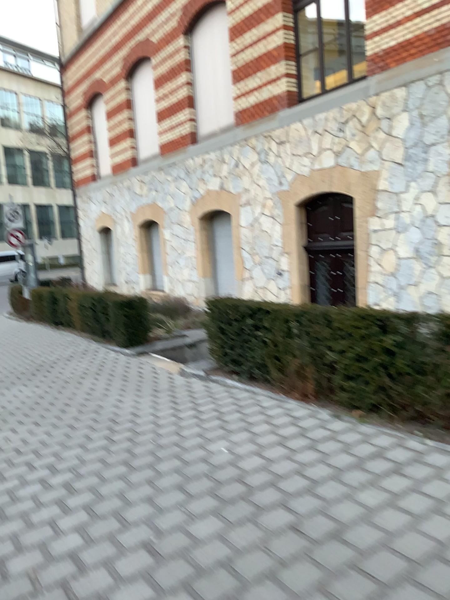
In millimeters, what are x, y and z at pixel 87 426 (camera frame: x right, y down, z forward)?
(-1219, 1183, 4422)

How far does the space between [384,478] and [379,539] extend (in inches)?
23.2

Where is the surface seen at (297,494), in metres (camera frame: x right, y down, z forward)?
(0.40, 1.10, 2.72)

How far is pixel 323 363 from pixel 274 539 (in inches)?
78.1

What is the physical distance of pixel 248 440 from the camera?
11.6 ft

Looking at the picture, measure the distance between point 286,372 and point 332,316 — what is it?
2.66 ft

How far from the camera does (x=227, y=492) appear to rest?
9.34ft

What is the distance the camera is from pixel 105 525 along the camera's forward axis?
104 inches

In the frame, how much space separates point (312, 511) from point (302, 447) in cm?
79

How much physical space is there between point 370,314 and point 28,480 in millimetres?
2711

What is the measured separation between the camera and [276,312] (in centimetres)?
463

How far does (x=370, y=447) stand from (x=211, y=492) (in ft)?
3.54

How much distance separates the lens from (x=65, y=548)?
2.47 m

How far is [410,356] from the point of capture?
11.6 ft

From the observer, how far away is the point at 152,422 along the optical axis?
421cm

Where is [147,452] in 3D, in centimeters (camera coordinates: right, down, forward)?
(-55, 114, 356)

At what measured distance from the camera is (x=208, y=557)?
2.29m

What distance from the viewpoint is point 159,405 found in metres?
4.63
